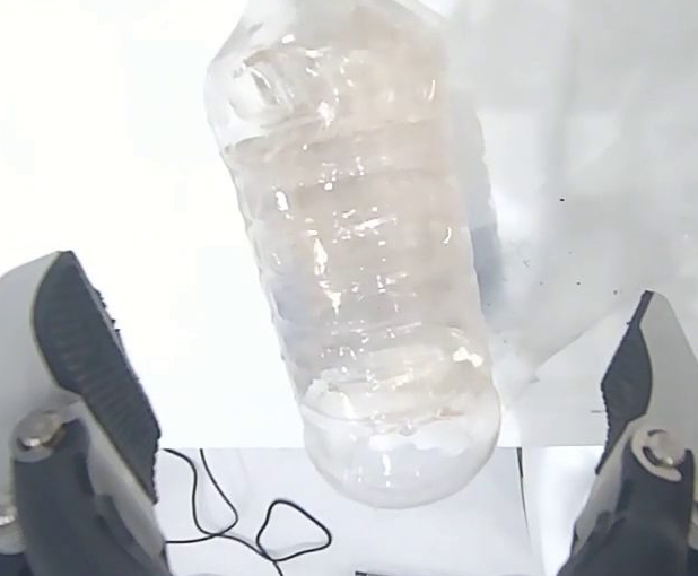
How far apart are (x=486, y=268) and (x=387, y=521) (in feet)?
3.367

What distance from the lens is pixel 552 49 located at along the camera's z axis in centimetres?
15.9

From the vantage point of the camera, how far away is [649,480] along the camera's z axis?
8.2cm

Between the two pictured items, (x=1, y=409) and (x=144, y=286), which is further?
(x=144, y=286)

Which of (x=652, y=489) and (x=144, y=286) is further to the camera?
(x=144, y=286)

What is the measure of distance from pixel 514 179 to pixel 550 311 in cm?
5.2

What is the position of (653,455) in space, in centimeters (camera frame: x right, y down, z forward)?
(5.0, 2.7, 8.6)

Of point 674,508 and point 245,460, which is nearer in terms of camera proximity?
point 674,508

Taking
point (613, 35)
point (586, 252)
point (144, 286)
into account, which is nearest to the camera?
point (613, 35)

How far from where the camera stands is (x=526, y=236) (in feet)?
0.613

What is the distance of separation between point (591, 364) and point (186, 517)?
4.005 ft

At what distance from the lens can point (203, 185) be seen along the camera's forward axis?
0.671ft

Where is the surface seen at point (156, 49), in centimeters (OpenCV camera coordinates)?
(-6.7, -8.3, 18.5)

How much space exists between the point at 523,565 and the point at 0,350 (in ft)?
3.953

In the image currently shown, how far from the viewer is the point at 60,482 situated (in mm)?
74

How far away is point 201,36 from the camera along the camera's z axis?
180 mm

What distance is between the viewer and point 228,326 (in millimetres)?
230

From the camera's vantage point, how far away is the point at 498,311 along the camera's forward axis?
0.663ft

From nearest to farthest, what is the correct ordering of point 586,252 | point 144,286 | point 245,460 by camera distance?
1. point 586,252
2. point 144,286
3. point 245,460

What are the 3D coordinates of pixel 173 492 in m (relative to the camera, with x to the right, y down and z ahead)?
(-0.387, 0.451, 1.203)

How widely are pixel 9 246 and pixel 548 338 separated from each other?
230 millimetres

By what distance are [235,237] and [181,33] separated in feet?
0.245

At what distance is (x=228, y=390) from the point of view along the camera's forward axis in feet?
0.805
